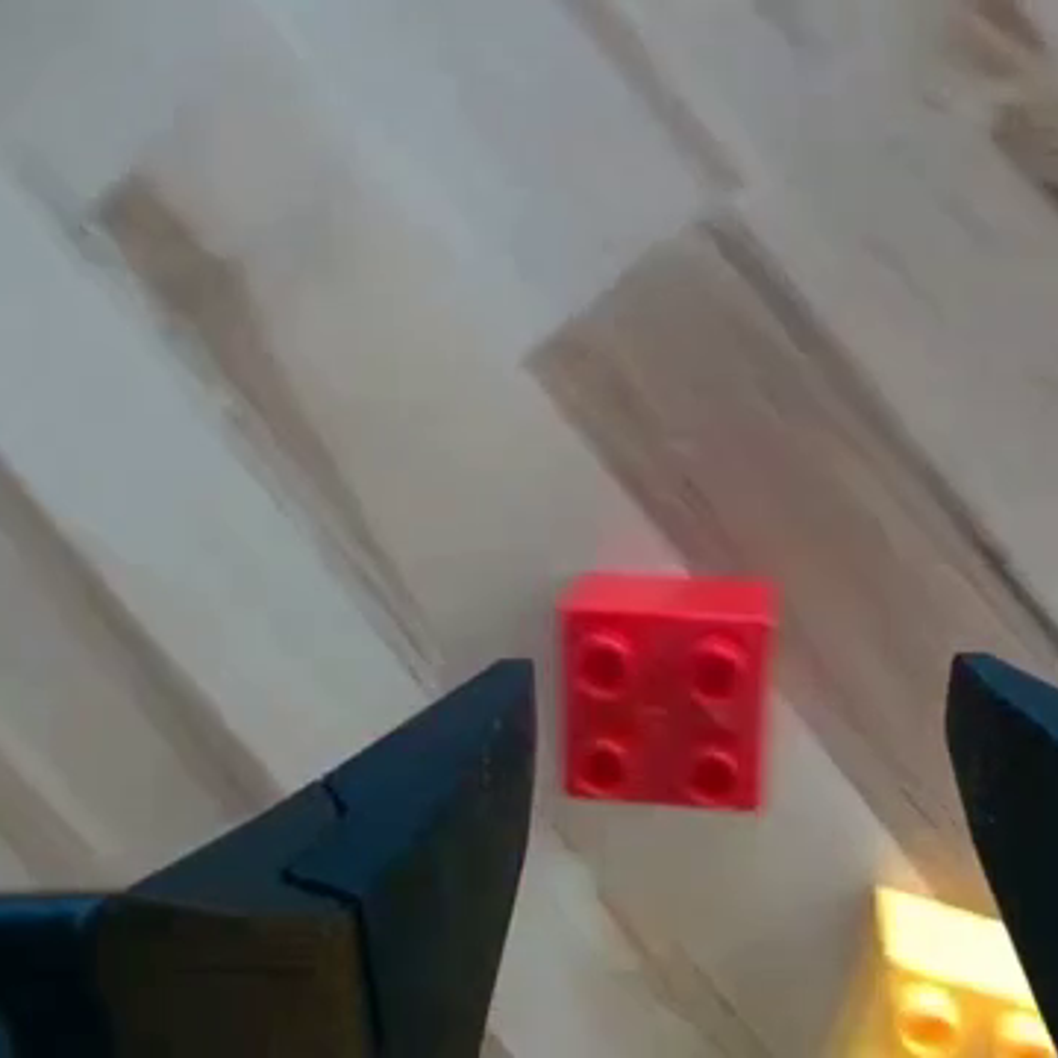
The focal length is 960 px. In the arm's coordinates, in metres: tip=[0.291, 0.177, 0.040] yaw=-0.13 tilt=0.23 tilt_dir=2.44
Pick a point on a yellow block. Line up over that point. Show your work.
Yellow block: pixel (959, 974)
Spot straight below the gripper: (783, 575)
Gap right in the image: about 0.031 m
Gap up in the image: about -0.061 m
Image right, in the arm's axes = (cos(yaw), sin(yaw)) = (cos(-0.13), sin(-0.13)) = (0.992, -0.130)
Image up, in the arm's axes = (-sin(yaw), cos(yaw)) = (0.130, 0.992)
Move = gap right * image right + gap up * image up = 0.031 * (0.992, -0.130) + (-0.061) * (0.130, 0.992) = (0.023, -0.065) m
Target = tip + move = (0.291, 0.177) + (0.023, -0.065) = (0.314, 0.112) m
Distance to move = sqrt(0.023^2 + (-0.065)^2) = 0.069 m
Lined up before moving (within 0.02 m)? 0.069 >= 0.02, so no
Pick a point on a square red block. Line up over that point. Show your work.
Square red block: pixel (668, 689)
Spot straight below the gripper: (783, 575)
Gap right in the image: about -0.015 m
Gap up in the image: about -0.013 m
Image right, in the arm's axes = (cos(yaw), sin(yaw)) = (cos(-0.13), sin(-0.13)) = (0.992, -0.130)
Image up, in the arm's axes = (-sin(yaw), cos(yaw)) = (0.130, 0.992)
Move = gap right * image right + gap up * image up = -0.015 * (0.992, -0.130) + (-0.013) * (0.130, 0.992) = (-0.017, -0.011) m
Target = tip + move = (0.291, 0.177) + (-0.017, -0.011) = (0.274, 0.166) m
Distance to move = sqrt((-0.017)^2 + (-0.011)^2) = 0.02025 m
Lined up before moving (within 0.02 m)? 0.02025 >= 0.02, so no
